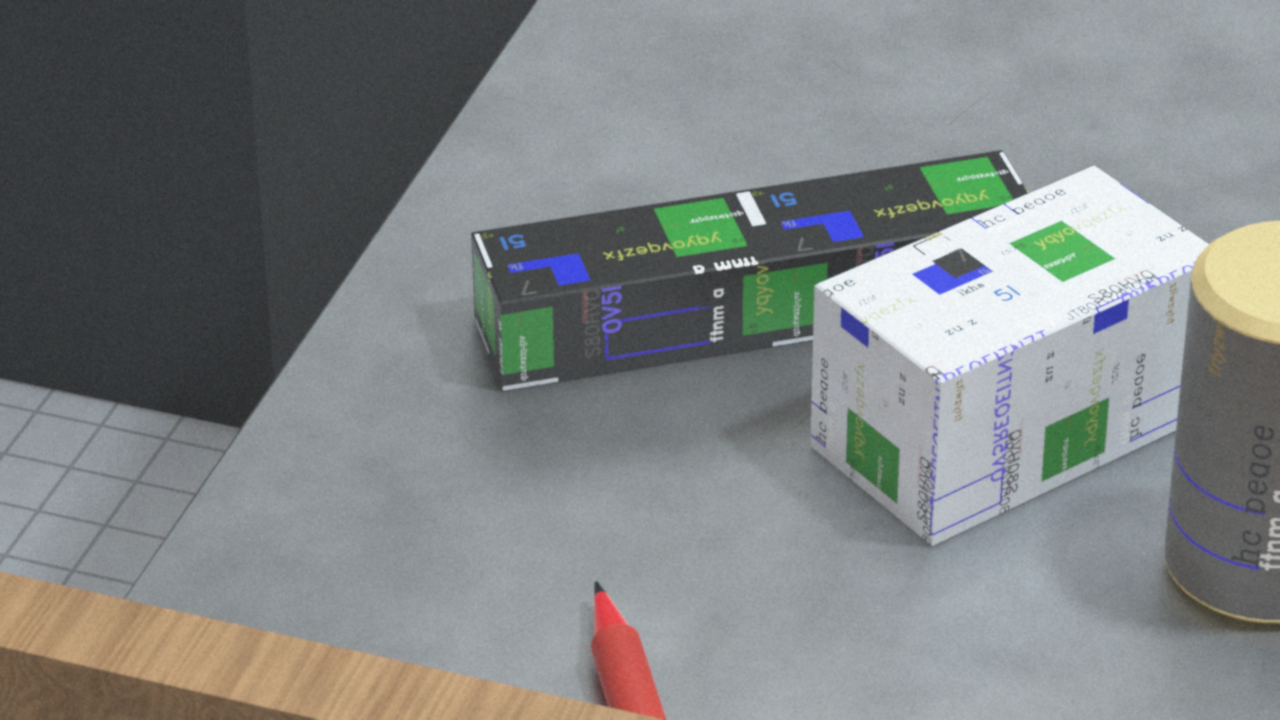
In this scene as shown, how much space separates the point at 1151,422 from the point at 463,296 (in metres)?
0.261

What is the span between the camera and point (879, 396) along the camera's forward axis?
1.301 metres

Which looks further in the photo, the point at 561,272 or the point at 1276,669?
the point at 561,272

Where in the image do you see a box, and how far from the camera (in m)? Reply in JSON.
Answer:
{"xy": [705, 266], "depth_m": 1.373}

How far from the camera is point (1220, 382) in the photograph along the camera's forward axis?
4.015 feet

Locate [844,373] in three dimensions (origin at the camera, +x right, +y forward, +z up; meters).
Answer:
(0.070, 1.315, -0.005)

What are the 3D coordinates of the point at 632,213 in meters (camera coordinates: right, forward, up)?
(-0.003, 1.400, 0.053)

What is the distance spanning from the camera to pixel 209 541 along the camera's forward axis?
51.67 inches

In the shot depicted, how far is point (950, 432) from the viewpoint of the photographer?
1.282 m

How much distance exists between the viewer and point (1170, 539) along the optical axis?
1284mm

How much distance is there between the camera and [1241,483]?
123.9 centimetres

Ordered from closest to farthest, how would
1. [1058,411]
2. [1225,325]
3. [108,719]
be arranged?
1. [108,719]
2. [1225,325]
3. [1058,411]

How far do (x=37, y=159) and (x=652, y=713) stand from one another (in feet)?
4.004

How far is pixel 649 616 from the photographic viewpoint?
4.198 feet

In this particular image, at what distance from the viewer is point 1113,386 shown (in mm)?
1323

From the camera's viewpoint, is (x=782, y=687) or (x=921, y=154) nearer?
(x=782, y=687)

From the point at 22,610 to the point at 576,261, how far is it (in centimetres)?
65.3

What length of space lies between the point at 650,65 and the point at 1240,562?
1.308 feet
